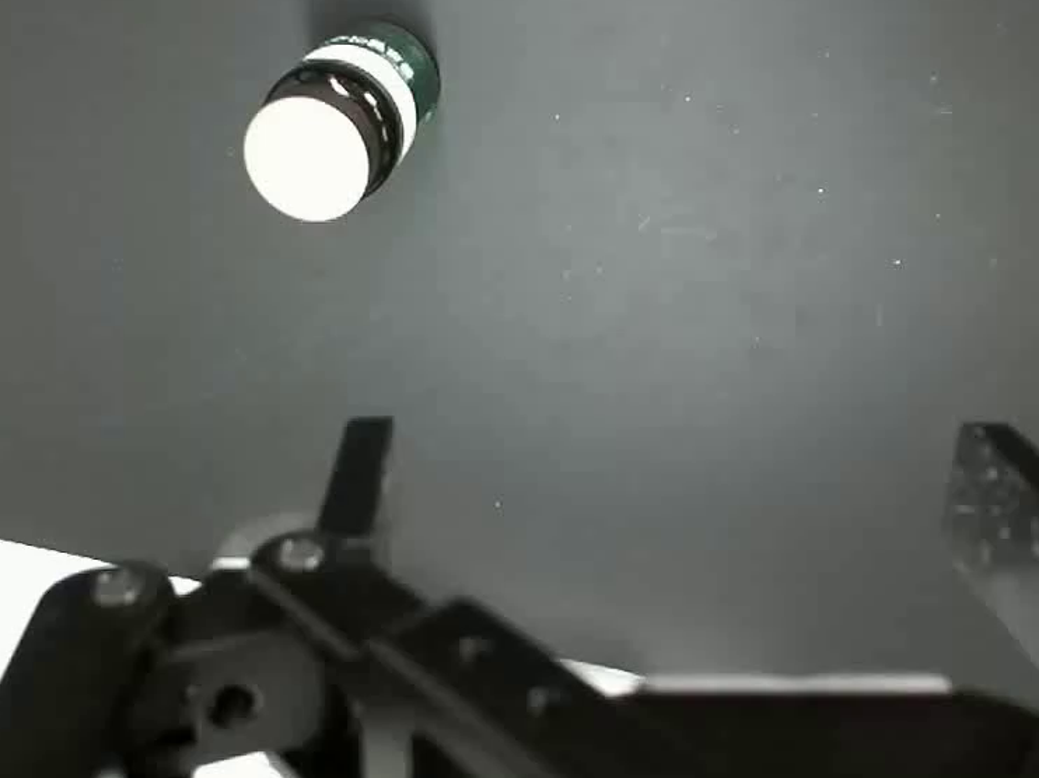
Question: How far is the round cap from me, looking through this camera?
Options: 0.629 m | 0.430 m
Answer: 0.430 m

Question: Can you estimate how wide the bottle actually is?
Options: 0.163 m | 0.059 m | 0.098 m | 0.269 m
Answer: 0.059 m

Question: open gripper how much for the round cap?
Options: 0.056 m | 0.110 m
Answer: 0.056 m

